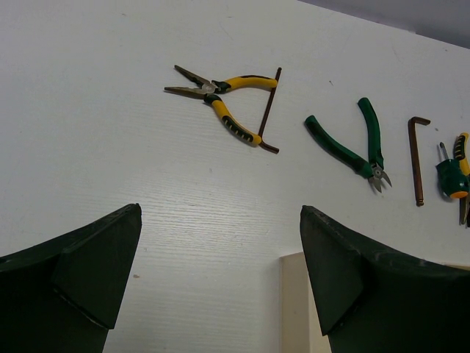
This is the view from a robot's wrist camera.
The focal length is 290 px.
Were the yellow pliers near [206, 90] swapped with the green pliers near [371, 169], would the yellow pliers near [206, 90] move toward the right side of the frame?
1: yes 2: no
1

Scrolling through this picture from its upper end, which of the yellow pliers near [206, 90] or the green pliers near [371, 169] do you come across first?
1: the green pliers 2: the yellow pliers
2

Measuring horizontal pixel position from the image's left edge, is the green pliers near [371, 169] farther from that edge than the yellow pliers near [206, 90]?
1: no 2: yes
2

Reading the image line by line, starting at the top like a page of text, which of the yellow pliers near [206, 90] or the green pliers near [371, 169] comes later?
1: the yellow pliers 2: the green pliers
2

